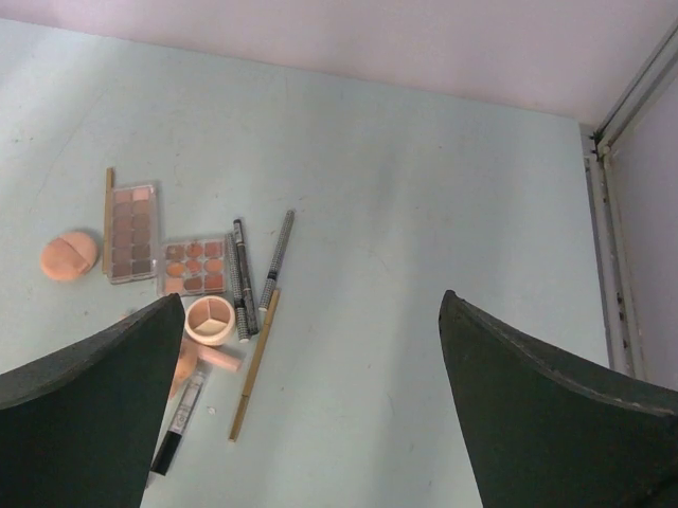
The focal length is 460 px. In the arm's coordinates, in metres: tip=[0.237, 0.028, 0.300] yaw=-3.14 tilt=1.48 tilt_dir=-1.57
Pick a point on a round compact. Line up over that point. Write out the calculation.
Round compact: at (210, 318)
Spot straight below the gripper: (303, 462)
Gap right in the picture ≈ -0.093 m
Gap up in the picture ≈ 0.129 m
Picture right, in the arm's axes = (cos(yaw), sin(yaw)) = (cos(-3.14), sin(-3.14)) = (-1.000, -0.002)
Picture up, in the arm's axes = (-sin(yaw), cos(yaw)) = (0.002, -1.000)
Move = gap right × picture right + gap up × picture up = -0.093 × (-1.000, -0.002) + 0.129 × (0.002, -1.000) = (0.093, -0.129) m
Target = tip + move = (0.237, 0.028) + (0.093, -0.129) = (0.330, -0.101) m
Length of the move = √(0.093² + (-0.129)²) = 0.159 m
Lined up already (within 0.02 m)? 0.159 ≥ 0.02, so no
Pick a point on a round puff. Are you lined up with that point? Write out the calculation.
Round puff: at (69, 255)
Spot straight below the gripper: (303, 462)
Gap right in the picture ≈ -0.252 m
Gap up in the picture ≈ 0.200 m
Picture right, in the arm's axes = (cos(yaw), sin(yaw)) = (cos(-3.14), sin(-3.14)) = (-1.000, -0.002)
Picture up, in the arm's axes = (-sin(yaw), cos(yaw)) = (0.002, -1.000)
Move = gap right × picture right + gap up × picture up = -0.252 × (-1.000, -0.002) + 0.200 × (0.002, -1.000) = (0.252, -0.199) m
Target = tip + move = (0.237, 0.028) + (0.252, -0.199) = (0.489, -0.171) m
Length of the move = √(0.252² + (-0.199)²) = 0.321 m
Lined up (within 0.02 m)? 0.321 ≥ 0.02, so no
